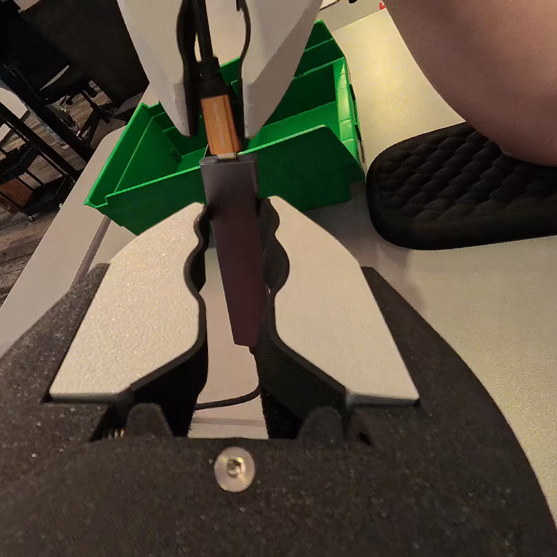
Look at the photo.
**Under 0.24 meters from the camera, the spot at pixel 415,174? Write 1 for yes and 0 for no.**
0

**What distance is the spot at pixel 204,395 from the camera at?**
0.302 meters

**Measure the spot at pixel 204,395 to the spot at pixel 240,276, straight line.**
0.184 meters

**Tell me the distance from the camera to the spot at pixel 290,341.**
0.076 meters

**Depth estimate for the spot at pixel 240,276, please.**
0.153 meters

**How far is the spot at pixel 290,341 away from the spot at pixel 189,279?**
0.031 meters

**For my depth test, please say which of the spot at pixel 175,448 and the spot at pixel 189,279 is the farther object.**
the spot at pixel 189,279

